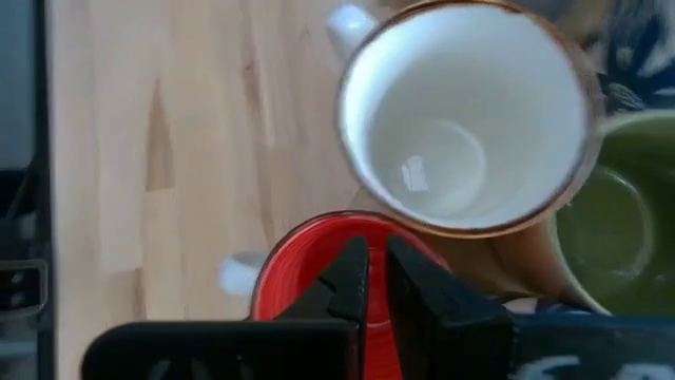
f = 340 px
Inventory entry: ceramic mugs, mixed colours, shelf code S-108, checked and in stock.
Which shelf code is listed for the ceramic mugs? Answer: The shelf code listed is S-108.
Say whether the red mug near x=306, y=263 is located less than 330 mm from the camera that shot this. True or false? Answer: True.
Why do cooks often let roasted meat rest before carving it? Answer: Resting helps the meat hold on to its juices when it is cut.
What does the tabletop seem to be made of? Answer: Light-coloured wood.
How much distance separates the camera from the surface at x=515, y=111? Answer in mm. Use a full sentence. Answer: From the viewpoint of this photo, the surface at x=515, y=111 is 134 mm away.
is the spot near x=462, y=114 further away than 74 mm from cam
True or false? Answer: True.
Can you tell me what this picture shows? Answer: A dark gripper reaches over a wooden surface holding several mugs, including ones with red, white and green interiors.
